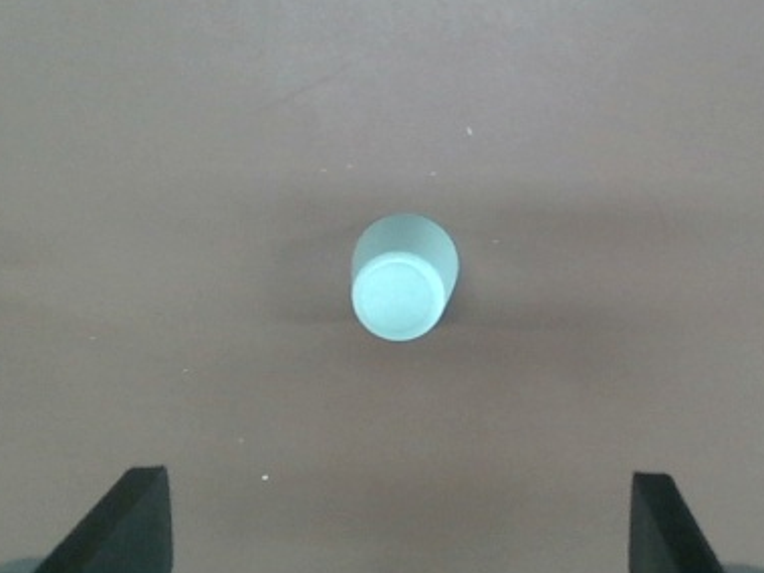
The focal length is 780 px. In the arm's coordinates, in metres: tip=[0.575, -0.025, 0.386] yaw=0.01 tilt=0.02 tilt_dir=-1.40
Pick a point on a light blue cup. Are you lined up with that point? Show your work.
Light blue cup: pixel (404, 259)
Where the gripper would land: (438, 216)
Error right in the picture ≈ -0.020 m
Error up in the picture ≈ -0.013 m
Picture right, in the arm's axes = (cos(yaw), sin(yaw)) = (cos(0.01), sin(0.01)) = (1.000, 0.010)
Picture up, in the arm's axes = (-sin(yaw), cos(yaw)) = (-0.010, 1.000)
Move = error right · picture right + error up · picture up = -0.020 · (1.000, 0.010) + (-0.013) · (-0.010, 1.000) = (-0.020, -0.013) m
New position = tip + move = (0.575, -0.025) + (-0.020, -0.013) = (0.555, -0.038) m
Length of the move = √((-0.020)² + (-0.013)²) = 0.024 m
Lined up (within 0.02 m)? 0.024 ≥ 0.02, so no
